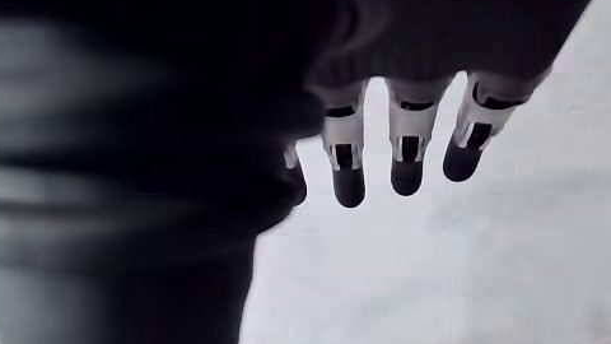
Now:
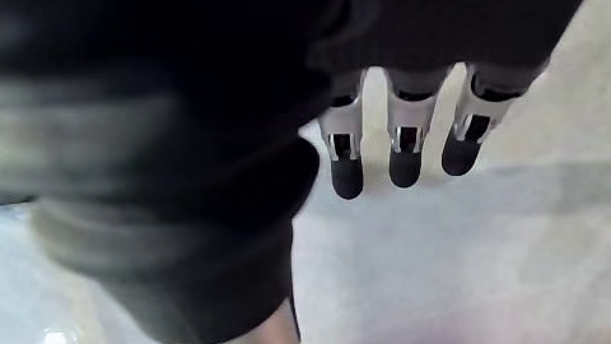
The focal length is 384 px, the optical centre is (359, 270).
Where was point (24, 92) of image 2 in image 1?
on the gripper
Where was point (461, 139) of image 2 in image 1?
on the gripper
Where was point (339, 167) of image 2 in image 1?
on the gripper
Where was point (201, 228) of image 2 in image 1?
on the gripper
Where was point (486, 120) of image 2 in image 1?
on the gripper
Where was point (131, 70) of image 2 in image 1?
on the gripper
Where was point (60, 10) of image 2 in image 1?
on the gripper
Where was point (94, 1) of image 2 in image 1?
on the gripper
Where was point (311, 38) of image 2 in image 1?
on the gripper
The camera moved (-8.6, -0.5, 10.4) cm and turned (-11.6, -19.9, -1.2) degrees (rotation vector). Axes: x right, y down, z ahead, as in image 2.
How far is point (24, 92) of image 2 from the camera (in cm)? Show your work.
Same point in image 1: it moves with the camera, so can't triangulate
Depth ≈ 3.6 cm
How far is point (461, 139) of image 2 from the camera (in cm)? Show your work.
Same point in image 1: it moves with the camera, so can't triangulate
Depth ≈ 13.9 cm
